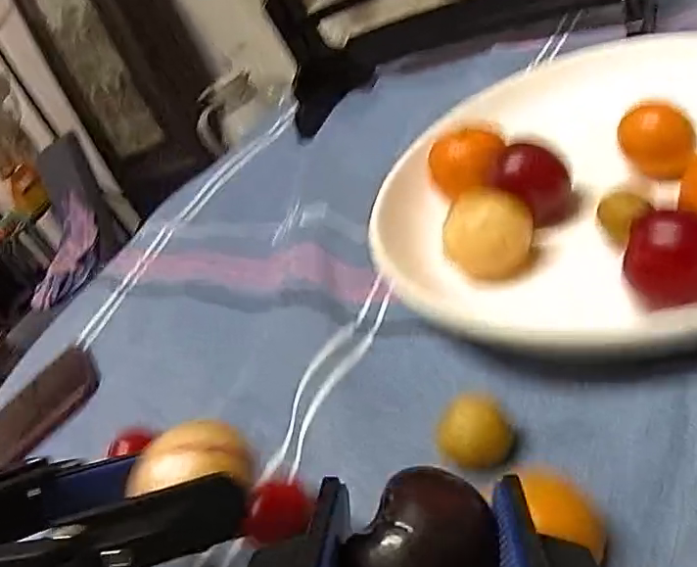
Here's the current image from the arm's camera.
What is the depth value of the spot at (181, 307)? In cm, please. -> 42.4 centimetres
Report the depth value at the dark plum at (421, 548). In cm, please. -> 9.9 centimetres
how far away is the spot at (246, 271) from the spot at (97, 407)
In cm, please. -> 14.2 centimetres
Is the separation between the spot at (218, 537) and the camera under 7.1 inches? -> yes
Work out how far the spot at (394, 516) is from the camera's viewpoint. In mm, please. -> 104 millimetres
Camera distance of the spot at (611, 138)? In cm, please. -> 30.4 centimetres
